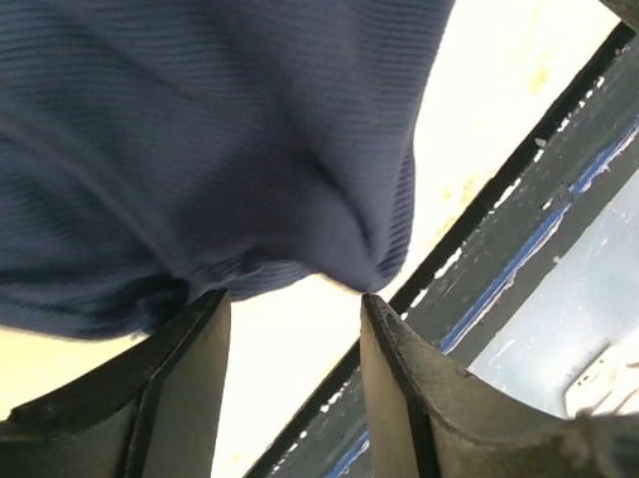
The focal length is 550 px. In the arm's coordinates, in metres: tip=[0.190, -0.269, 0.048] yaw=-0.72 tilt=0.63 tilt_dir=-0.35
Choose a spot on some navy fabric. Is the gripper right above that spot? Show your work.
Navy fabric: at (100, 88)
Where the gripper would land: (253, 255)
Gap right in the image ~ -0.032 m
Gap up in the image ~ 0.059 m
Image right, in the arm's axes = (cos(yaw), sin(yaw)) = (cos(-0.72), sin(-0.72)) = (0.752, -0.659)
Image up, in the arm's axes = (-sin(yaw), cos(yaw)) = (0.659, 0.752)
Move = gap right * image right + gap up * image up = -0.032 * (0.752, -0.659) + 0.059 * (0.659, 0.752) = (0.015, 0.065) m
New position = tip + move = (0.190, -0.269) + (0.015, 0.065) = (0.205, -0.204) m
Length of the move = sqrt(0.015**2 + 0.065**2) = 0.067 m
Lined up (within 0.02 m)? 0.067 >= 0.02, so no
